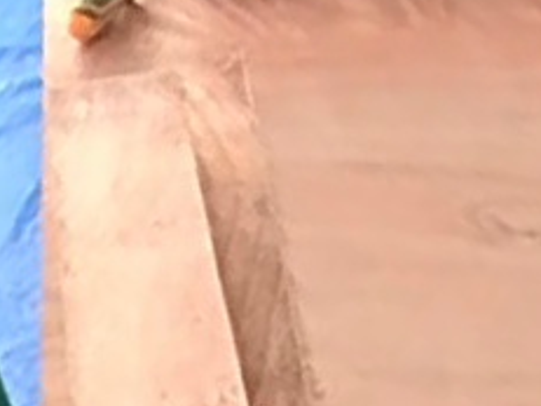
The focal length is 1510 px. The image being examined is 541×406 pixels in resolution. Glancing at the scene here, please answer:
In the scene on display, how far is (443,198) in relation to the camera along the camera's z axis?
1.02m

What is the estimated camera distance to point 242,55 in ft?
4.08

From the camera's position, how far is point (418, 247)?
99.7cm

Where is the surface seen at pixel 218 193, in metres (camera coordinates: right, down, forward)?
(-0.037, -0.007, 1.091)

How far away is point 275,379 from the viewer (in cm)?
92.8

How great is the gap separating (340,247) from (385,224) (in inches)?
1.37

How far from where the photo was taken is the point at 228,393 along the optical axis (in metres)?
0.87

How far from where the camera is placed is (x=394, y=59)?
3.910 ft

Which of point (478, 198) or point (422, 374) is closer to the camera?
point (422, 374)

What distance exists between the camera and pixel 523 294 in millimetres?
959

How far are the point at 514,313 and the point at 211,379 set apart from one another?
0.634 ft

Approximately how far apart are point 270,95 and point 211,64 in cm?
9.3

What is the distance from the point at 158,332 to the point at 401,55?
38.3cm

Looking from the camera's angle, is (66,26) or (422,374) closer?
(422,374)

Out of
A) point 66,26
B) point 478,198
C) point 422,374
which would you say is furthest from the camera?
point 66,26

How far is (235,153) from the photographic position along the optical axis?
3.712ft

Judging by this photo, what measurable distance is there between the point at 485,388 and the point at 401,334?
0.07 meters

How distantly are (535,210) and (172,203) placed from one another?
236 millimetres

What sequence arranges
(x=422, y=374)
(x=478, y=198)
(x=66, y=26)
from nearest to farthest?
(x=422, y=374) → (x=478, y=198) → (x=66, y=26)

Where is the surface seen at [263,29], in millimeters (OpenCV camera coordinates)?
(-6, -146, 1285)

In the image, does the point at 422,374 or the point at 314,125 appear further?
the point at 314,125

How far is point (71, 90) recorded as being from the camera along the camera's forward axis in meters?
1.15

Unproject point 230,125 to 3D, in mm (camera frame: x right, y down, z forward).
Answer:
(-31, -59, 1167)
